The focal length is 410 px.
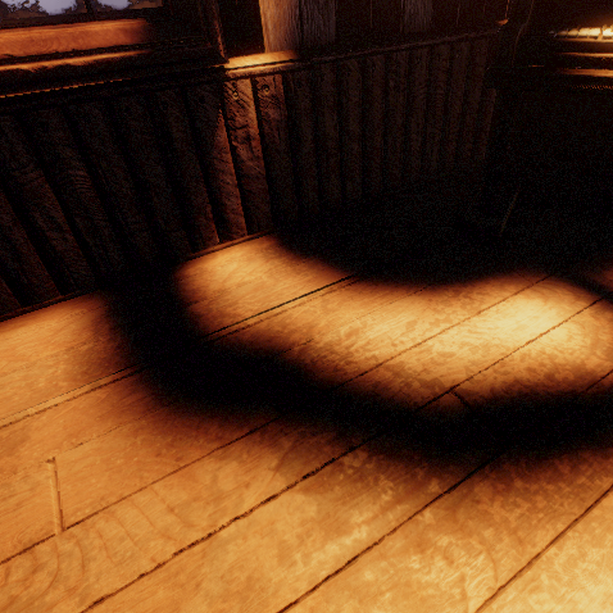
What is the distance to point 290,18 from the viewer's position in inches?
72.6

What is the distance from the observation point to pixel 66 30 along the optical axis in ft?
4.90

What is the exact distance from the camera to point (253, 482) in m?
1.21

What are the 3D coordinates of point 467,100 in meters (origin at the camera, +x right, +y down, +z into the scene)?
(1.03, -1.31, 2.52)

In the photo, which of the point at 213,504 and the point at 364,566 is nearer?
the point at 364,566

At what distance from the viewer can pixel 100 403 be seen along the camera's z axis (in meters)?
1.50

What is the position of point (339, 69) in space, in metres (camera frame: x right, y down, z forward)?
(0.17, -1.18, 2.03)

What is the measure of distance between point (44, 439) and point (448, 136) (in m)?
2.64

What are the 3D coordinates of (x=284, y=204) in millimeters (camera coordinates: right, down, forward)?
(-116, -569, 2290)

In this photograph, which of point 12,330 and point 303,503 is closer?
point 303,503

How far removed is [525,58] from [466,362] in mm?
1320

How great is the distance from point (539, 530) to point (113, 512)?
1143 mm

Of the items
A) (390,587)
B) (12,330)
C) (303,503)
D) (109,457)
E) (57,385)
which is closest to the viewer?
(390,587)

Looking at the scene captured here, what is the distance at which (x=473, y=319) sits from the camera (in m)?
1.65

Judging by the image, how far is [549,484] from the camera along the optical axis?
1.11 metres

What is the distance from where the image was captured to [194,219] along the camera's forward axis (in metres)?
2.09

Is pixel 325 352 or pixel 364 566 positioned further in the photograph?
pixel 325 352

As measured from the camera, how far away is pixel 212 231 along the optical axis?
217 centimetres

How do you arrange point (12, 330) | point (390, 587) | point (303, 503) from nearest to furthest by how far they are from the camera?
point (390, 587), point (303, 503), point (12, 330)

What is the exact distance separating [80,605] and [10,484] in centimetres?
47

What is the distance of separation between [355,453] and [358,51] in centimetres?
190

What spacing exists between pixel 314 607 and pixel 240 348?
914mm

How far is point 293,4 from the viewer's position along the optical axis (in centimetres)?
182
